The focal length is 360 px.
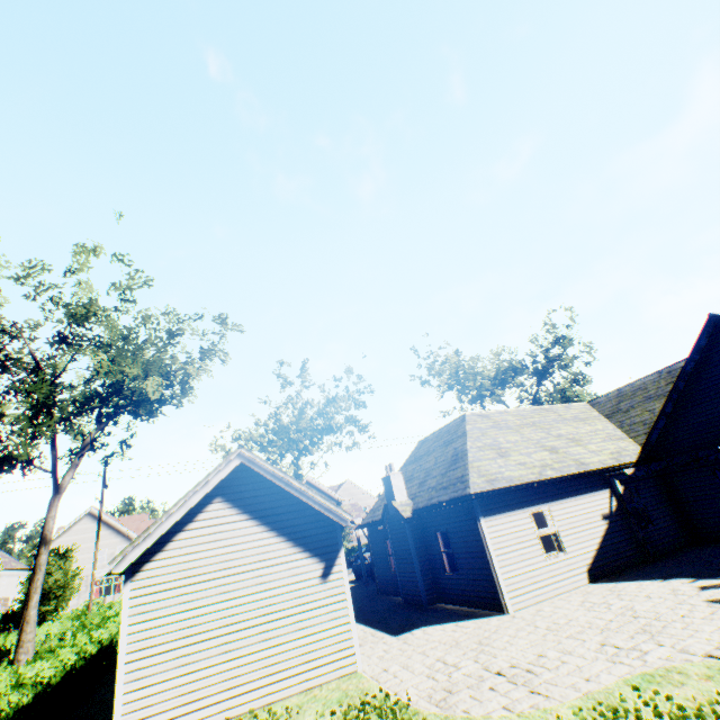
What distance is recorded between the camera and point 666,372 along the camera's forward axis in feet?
63.9

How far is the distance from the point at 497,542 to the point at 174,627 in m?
9.38

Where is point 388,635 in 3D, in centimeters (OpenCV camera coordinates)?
(90, 862, 1128)

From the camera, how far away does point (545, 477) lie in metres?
13.3

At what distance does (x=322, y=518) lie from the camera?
1025cm

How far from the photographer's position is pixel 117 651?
16.7m

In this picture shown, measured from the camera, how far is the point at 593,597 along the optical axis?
34.5 ft

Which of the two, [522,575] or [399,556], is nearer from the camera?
[522,575]

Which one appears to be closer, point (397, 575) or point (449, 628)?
point (449, 628)

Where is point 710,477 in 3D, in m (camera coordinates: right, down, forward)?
(13.84, 4.64, 14.22)

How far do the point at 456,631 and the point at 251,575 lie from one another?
19.7ft

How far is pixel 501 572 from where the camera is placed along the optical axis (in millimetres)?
11289

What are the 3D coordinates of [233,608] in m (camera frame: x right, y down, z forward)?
(-3.03, 5.94, 8.62)

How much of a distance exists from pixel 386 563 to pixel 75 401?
2449 centimetres

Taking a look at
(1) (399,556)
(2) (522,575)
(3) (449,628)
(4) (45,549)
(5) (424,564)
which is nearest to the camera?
(3) (449,628)

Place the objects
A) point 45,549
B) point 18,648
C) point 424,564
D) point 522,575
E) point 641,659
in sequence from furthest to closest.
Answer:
point 45,549, point 18,648, point 424,564, point 522,575, point 641,659

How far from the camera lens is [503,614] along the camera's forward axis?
424 inches

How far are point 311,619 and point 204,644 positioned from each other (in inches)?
97.0

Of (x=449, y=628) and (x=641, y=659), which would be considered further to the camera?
(x=449, y=628)

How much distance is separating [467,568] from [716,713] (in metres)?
8.41

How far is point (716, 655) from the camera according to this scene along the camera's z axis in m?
6.05

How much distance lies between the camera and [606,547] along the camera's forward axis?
515 inches

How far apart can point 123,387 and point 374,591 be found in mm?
21370
